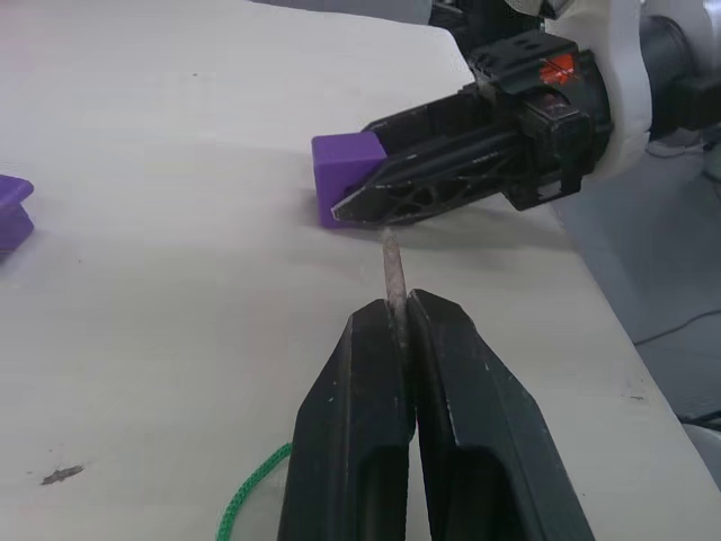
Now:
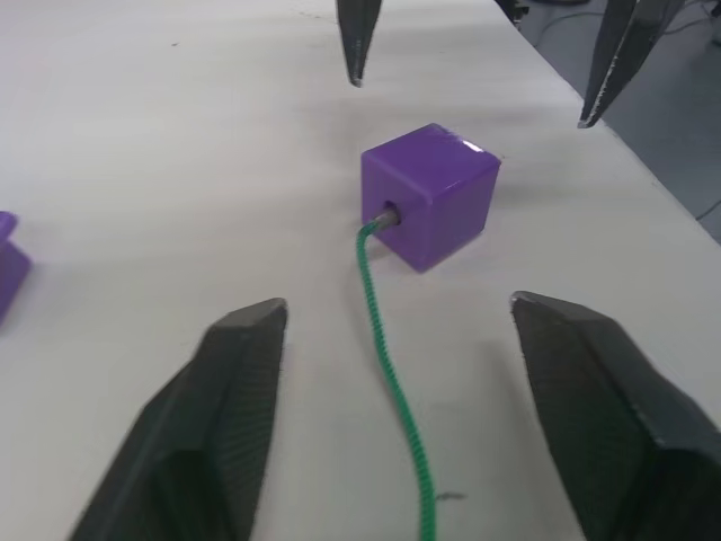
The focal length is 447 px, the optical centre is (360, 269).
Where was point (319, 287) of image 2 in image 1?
[277, 288]
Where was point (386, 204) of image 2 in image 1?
moved
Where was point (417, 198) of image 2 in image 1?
moved
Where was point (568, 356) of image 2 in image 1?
on the gripper
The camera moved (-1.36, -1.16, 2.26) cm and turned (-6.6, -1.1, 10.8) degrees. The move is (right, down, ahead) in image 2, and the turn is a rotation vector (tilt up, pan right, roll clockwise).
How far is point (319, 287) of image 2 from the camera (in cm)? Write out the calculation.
Match in image 1: (277, 288)
Lens distortion: small
Without the rotation = (277, 288) rotated by (6.6, 1.1, -10.8) degrees = (286, 251)
Parallax in y = 251 - 287 = -36 px
Pixels from centre = 251 - 269 = -18 px
Depth = (focal length * move down - pixels from centre * move ahead) / parallax = (447 * (-1.16) - (-18) * 2.26) / (-36) = (-518.52 - (-40.68)) / (-36) = -477.84 / (-36) = 13.3 cm
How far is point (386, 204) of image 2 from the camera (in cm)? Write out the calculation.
Match in image 1: it moved, so can't triangulate
Estimated depth ≈ 13.4 cm
